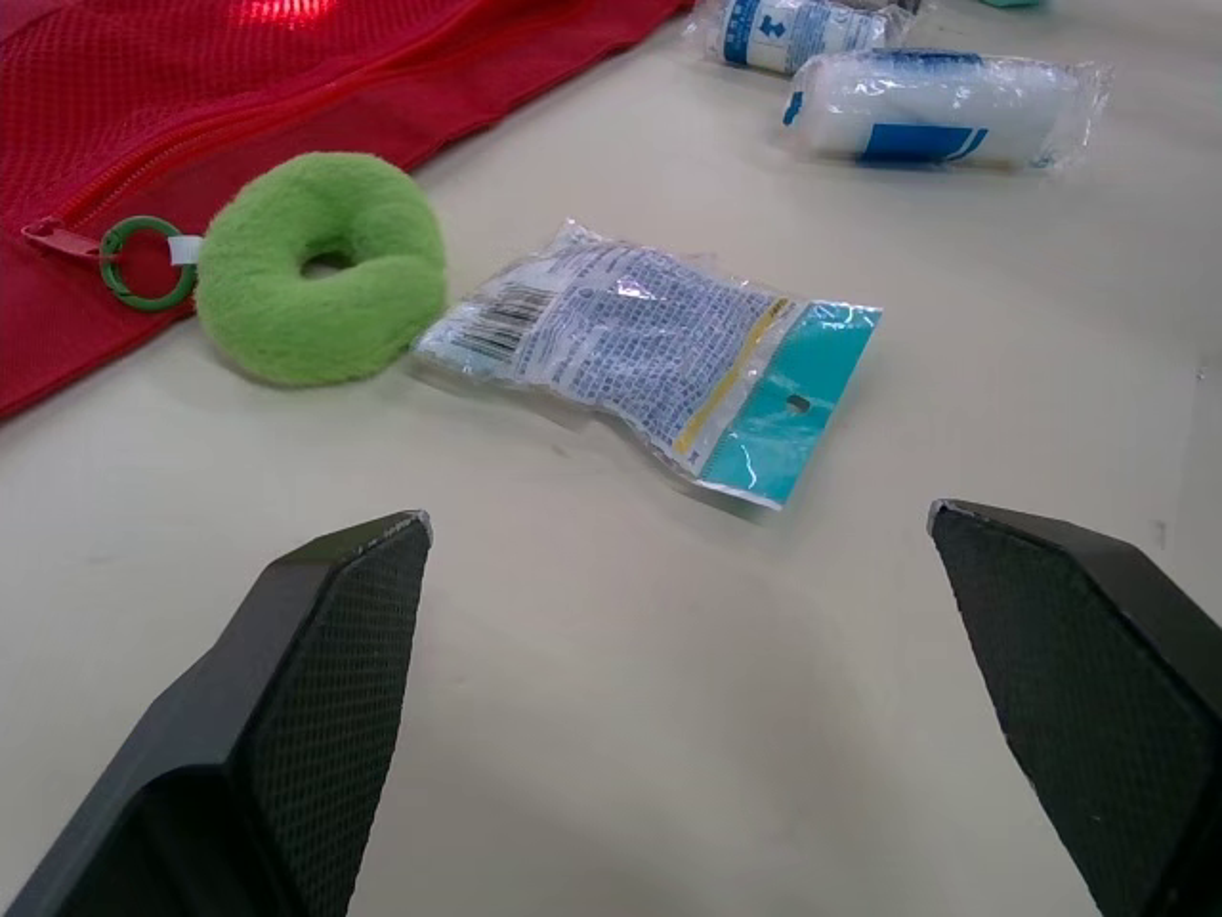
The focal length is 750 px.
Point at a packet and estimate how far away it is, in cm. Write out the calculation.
Location: (650, 356)
Edge pixels: (474, 298), (833, 412)
Size in the image = sqrt((833 - 474)^2 + (412 - 298)^2) = 377 px
True size ≈ 9.1 cm
Depth = focal length * true size / size in the image = 750 * 9.1 / 377 = 18.1 cm
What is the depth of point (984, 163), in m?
0.27
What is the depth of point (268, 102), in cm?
22.7
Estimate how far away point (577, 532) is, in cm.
15.4
